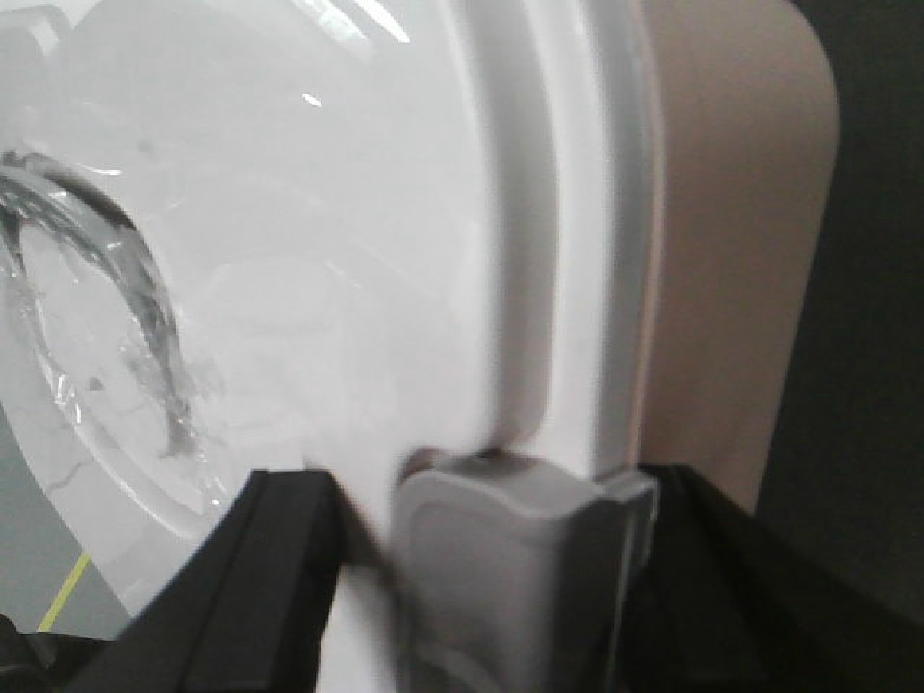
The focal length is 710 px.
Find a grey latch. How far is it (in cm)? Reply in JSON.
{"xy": [517, 552], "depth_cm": 8.0}
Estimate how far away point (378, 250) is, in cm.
8.9
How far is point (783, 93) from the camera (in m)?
0.095
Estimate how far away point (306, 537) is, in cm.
8.9
